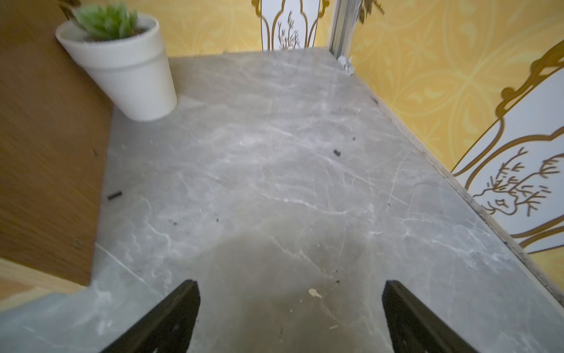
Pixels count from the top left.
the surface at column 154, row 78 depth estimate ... 23 centimetres
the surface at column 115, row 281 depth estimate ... 15 centimetres
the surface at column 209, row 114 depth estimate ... 28 centimetres
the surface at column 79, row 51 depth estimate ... 19 centimetres
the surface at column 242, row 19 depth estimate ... 39 centimetres
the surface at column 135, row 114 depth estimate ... 25 centimetres
